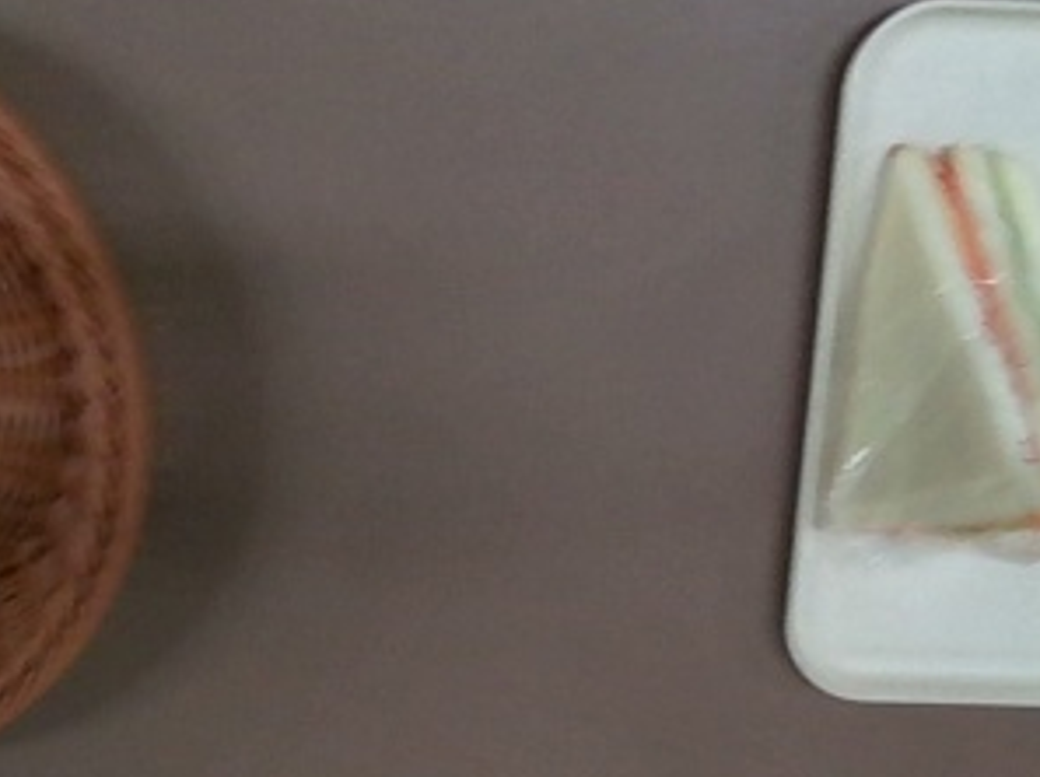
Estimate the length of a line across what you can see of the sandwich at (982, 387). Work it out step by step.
Physical size ≈ 13.6 cm
Edges: (971, 533), (1002, 157)
Size in the image = √((1002 − 971)² + (533 − 157)²) = 377 px
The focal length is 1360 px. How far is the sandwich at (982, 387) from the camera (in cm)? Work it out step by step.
Depth = focal length × physical size ÷ size in the image = 1360 × 13.6 ÷ 377 = 49.1 cm
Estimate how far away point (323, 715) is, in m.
0.553
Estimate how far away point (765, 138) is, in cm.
48.8
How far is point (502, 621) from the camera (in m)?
0.540
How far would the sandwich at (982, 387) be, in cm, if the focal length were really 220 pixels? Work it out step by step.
Depth = focal length × physical size ÷ size in the image = 220 × 13.6 ÷ 377 = 7.9 cm
